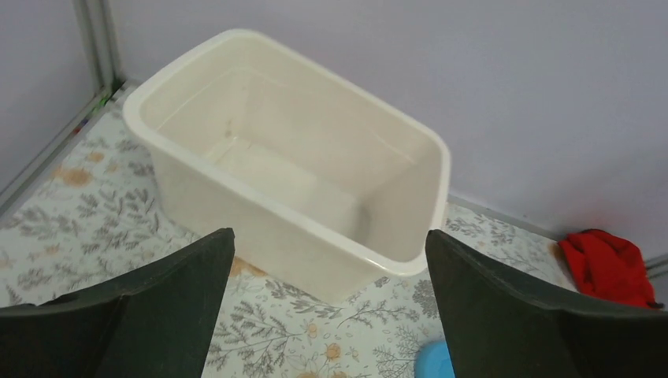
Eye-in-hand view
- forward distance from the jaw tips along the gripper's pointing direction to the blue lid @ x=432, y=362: 3 cm
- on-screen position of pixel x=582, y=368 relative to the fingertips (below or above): below
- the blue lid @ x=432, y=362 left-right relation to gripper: right
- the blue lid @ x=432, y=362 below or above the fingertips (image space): below
